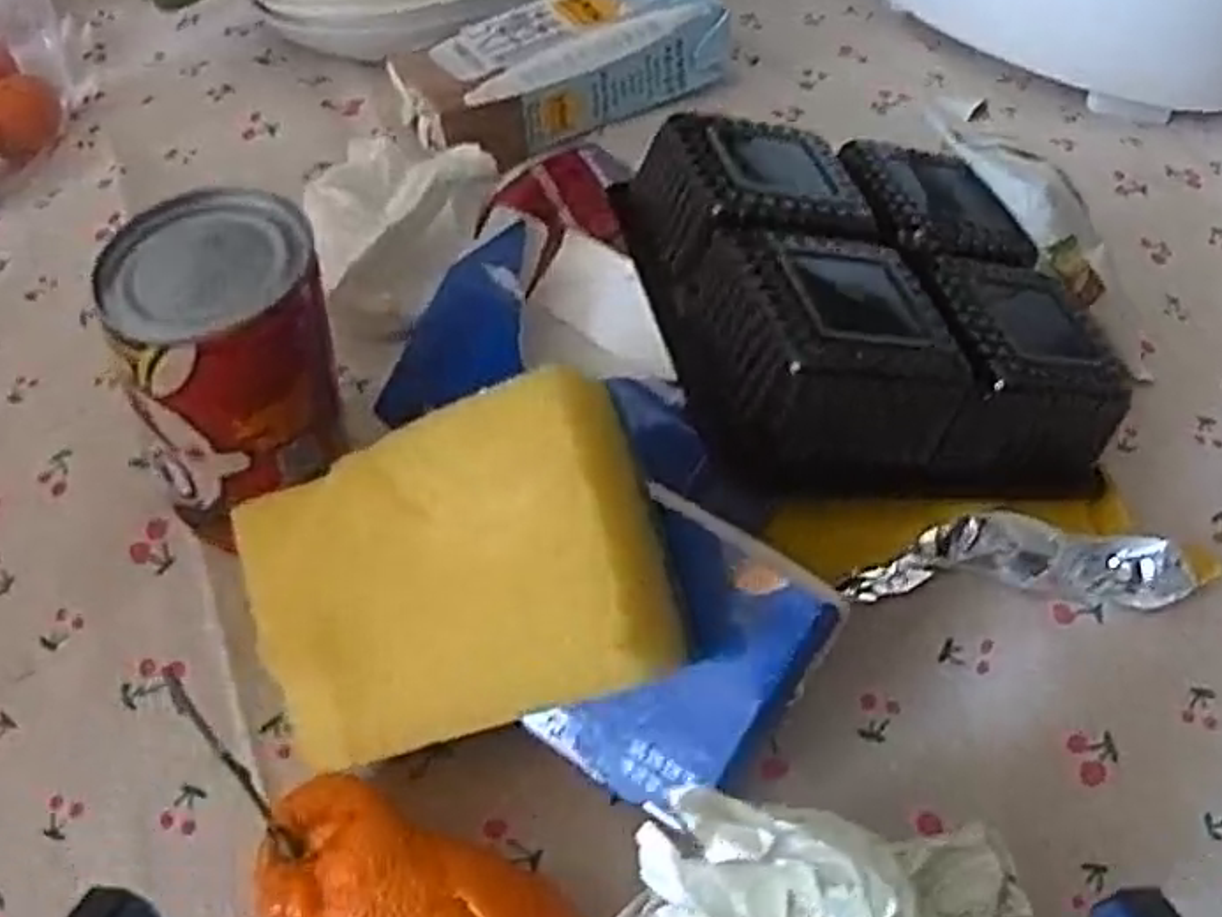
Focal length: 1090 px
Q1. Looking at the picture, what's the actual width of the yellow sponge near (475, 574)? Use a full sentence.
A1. The real-world width of the yellow sponge near (475, 574) is close to 0.059 m.

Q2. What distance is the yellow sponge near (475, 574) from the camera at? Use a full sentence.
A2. The yellow sponge near (475, 574) is at a depth of 0.199 m.

